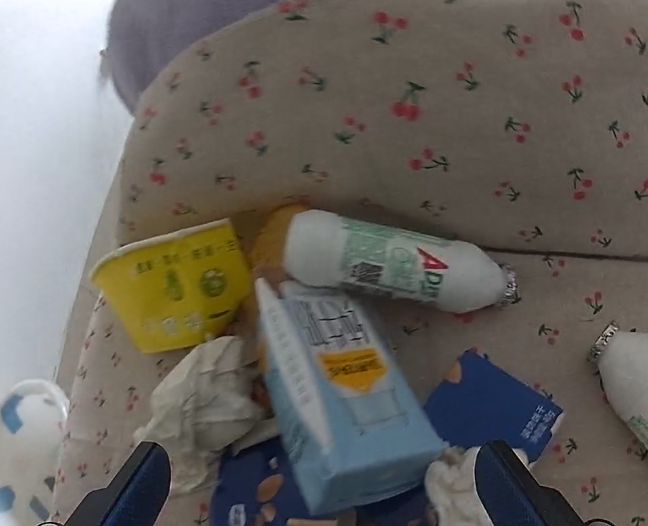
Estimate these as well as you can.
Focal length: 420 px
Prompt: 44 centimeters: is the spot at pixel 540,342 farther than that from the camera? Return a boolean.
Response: False

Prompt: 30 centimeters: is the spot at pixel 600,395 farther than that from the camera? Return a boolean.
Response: False

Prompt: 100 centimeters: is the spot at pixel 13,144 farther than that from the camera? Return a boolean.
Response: False

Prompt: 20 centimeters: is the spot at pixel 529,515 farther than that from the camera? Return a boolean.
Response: False

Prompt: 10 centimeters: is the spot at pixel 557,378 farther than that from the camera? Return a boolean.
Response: True

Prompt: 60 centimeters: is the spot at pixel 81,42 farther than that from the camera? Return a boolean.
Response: True

